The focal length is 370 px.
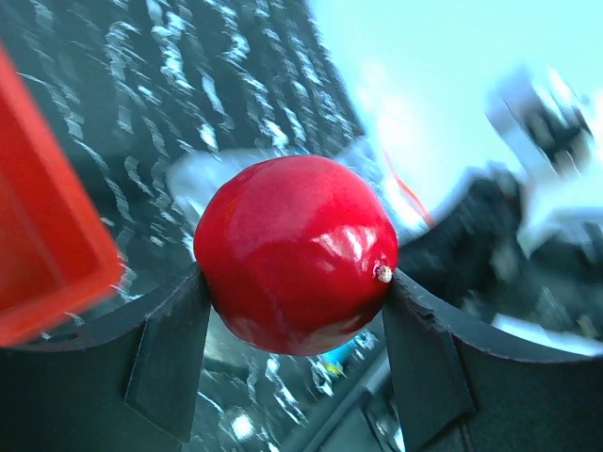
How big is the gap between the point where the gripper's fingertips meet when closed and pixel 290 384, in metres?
0.32

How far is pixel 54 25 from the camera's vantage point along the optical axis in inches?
13.87

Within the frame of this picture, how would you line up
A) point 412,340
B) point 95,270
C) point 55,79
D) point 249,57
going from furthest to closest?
point 249,57, point 55,79, point 95,270, point 412,340

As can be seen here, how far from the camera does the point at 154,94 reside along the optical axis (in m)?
0.41

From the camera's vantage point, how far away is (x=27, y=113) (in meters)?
0.24

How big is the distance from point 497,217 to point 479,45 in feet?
1.98

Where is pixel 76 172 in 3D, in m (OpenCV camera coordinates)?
(-0.203, -0.051, 0.327)

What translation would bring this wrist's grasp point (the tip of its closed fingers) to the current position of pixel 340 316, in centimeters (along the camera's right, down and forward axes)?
(1.4, 0.9, -3.0)

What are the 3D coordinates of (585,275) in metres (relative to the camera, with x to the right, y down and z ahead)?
(0.135, 0.022, 0.173)

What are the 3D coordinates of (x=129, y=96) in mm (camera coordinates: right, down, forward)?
(-185, -142, 388)

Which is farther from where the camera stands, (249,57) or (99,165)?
(249,57)

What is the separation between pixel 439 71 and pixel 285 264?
2.320 feet

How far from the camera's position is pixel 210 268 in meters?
0.12

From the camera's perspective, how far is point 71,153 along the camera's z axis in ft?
1.08

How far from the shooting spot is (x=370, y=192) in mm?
130

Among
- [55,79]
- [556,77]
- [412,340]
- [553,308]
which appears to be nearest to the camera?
[412,340]

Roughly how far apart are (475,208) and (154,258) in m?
0.29

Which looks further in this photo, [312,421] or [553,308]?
[312,421]

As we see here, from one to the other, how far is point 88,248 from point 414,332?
0.759 ft

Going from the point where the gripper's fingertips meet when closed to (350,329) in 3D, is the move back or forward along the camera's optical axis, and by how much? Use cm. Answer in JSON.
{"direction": "back", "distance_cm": 2.4}

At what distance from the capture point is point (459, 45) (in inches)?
25.91

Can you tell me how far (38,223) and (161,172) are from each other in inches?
5.36

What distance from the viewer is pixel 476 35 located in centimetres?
63.8

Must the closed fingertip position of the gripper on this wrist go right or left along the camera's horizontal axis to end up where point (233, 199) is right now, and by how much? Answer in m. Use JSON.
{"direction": "left", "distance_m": 0.021}

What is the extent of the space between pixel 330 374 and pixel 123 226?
0.31m

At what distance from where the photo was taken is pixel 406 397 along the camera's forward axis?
10.4 centimetres

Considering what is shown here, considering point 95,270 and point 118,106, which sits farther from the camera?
point 118,106
